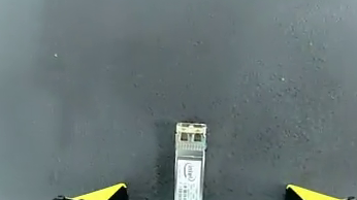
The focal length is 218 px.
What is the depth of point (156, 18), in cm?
11.2
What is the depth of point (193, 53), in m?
0.109
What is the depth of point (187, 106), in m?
0.106
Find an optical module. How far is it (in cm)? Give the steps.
Pixel: (188, 192)
Opposite edges: (175, 177), (204, 178)
Apparent span = √((204 − 175)² + (178 − 177)²) = 29 px
True span ≈ 1.4 cm
Distance from the camera = focal length × true span ÷ apparent span = 218 × 1.4 ÷ 29 = 10.5 cm
